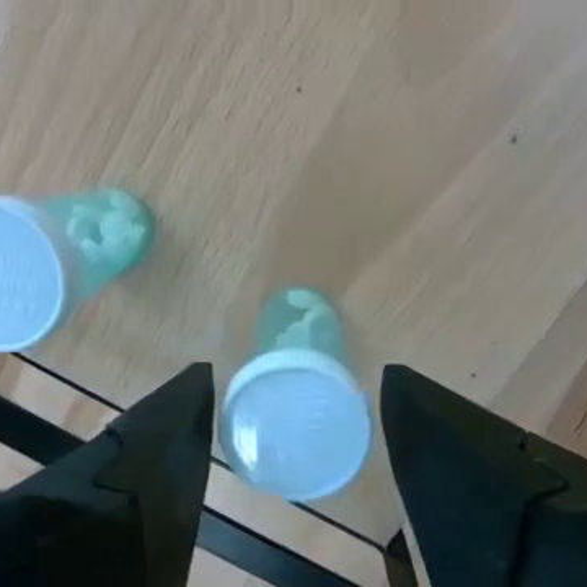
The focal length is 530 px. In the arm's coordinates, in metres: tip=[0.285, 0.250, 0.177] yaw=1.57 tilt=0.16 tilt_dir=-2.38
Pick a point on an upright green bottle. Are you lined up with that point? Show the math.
Upright green bottle: at (297, 414)
Spot straight below the gripper: (308, 389)
Gap right in the image: about -0.001 m
Gap up in the image: about 0.003 m
Image right, in the arm's axes = (cos(yaw), sin(yaw)) = (cos(1.57), sin(1.57)) = (0.001, 1.000)
Image up, in the arm's axes = (-sin(yaw), cos(yaw)) = (-1.000, 0.001)
Move = gap right * image right + gap up * image up = -0.001 * (0.001, 1.000) + 0.003 * (-1.000, 0.001) = (-0.003, -0.001) m
New position = tip + move = (0.285, 0.250) + (-0.003, -0.001) = (0.282, 0.249) m
Length of the move = sqrt((-0.003)^2 + (-0.001)^2) = 0.003 m
Lined up (within 0.02 m)? 0.003 < 0.02, so yes
